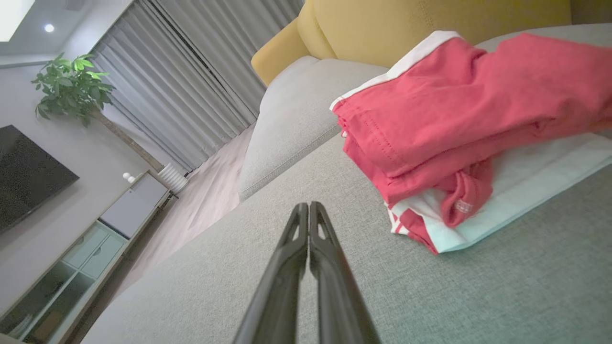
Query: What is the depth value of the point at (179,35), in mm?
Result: 3077mm
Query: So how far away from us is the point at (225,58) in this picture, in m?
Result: 3.272m
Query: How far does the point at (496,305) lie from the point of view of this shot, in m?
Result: 0.123m
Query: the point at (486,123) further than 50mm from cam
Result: yes
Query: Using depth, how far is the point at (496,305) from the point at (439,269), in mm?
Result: 34mm
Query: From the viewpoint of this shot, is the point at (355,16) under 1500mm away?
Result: yes
